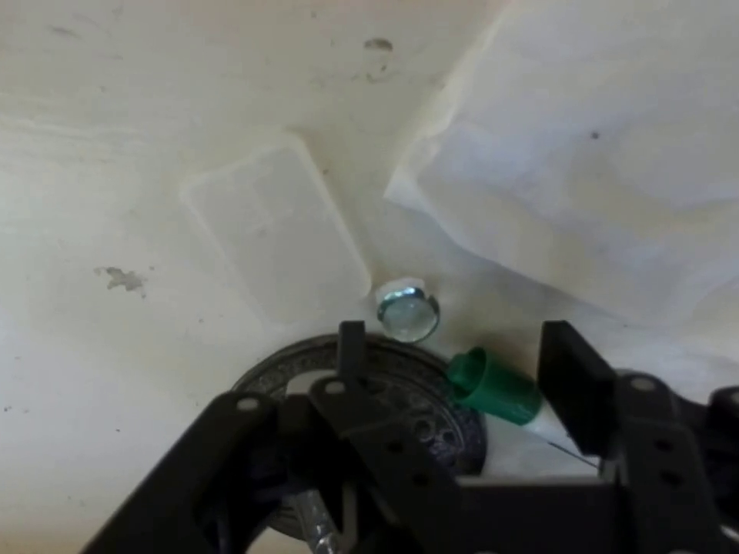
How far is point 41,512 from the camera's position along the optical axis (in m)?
0.213

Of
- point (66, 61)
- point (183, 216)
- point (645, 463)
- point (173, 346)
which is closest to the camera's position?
point (645, 463)

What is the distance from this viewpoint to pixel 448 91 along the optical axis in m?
0.139

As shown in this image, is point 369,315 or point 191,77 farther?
point 369,315

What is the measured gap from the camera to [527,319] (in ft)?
0.573

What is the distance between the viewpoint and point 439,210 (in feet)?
0.497

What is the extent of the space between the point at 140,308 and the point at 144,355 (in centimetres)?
1.8

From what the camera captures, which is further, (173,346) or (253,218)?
(173,346)

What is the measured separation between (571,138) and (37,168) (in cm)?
13.9

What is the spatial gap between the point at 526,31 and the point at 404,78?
1.16 inches

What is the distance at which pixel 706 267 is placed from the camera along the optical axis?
16.5 cm

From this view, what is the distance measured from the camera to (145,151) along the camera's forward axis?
0.480 feet

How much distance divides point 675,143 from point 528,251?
0.147 ft

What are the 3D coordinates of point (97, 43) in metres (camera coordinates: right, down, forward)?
(-0.065, -0.056, 0.134)

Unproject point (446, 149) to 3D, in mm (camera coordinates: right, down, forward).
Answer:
(19, -32, 142)

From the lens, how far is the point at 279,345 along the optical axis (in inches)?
6.99

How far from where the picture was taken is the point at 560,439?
180 mm

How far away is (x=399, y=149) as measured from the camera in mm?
148

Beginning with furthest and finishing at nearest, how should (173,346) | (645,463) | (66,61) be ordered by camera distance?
(173,346) > (66,61) > (645,463)

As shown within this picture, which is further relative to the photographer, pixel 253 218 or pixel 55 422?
pixel 55 422

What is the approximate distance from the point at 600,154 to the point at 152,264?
4.97 inches

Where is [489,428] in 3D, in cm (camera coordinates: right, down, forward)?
(4.2, 5.3, 19.8)

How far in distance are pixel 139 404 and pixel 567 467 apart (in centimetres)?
15.3
